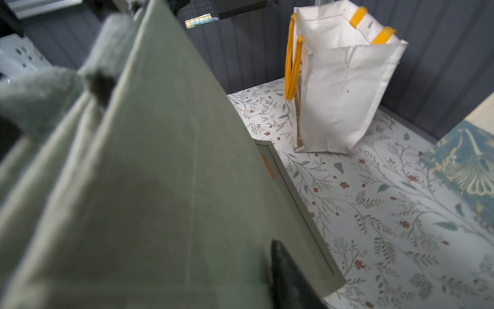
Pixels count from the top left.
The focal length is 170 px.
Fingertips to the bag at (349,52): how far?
0.339 meters.
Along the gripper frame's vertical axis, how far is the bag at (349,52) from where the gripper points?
Up 0.098 meters.
